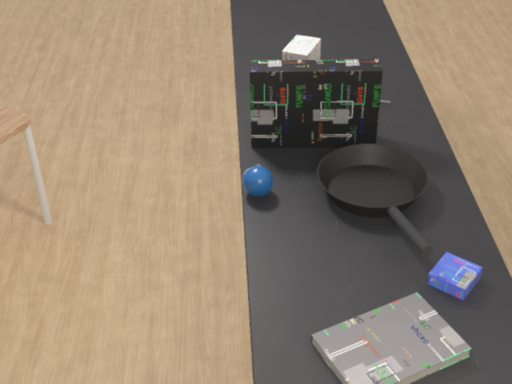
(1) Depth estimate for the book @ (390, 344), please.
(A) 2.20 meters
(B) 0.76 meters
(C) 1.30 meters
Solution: (C) 1.30 meters
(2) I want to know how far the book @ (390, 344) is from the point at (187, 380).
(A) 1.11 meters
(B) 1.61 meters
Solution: (A) 1.11 meters
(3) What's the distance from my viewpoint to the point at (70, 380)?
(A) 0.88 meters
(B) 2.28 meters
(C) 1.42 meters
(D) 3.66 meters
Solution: (B) 2.28 meters
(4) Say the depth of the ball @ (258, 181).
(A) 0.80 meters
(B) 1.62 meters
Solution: (B) 1.62 meters
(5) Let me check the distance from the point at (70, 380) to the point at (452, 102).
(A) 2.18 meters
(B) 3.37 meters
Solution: (A) 2.18 meters
